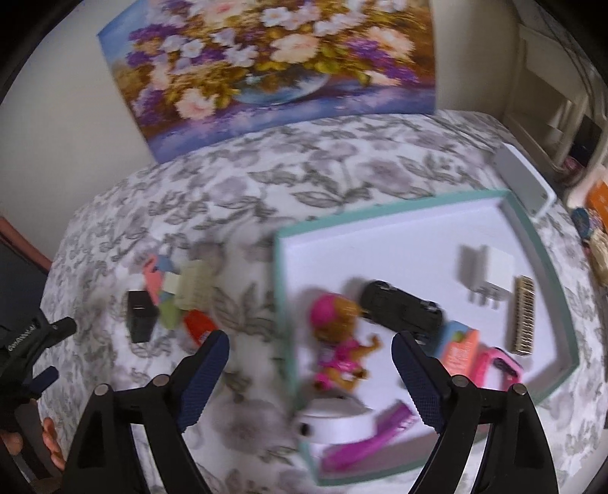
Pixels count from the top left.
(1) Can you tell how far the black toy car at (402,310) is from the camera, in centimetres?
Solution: Maybe 17.2 centimetres.
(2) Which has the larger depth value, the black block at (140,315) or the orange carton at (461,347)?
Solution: The black block, by depth.
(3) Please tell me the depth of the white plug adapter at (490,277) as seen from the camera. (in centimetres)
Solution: About 16.4 centimetres from the camera.
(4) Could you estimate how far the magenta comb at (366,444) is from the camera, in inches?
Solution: Its depth is about 5.7 inches.
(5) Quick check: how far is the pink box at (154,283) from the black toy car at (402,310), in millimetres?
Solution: They're about 270 millimetres apart.
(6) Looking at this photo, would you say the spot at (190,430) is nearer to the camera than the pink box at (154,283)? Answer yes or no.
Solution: Yes.
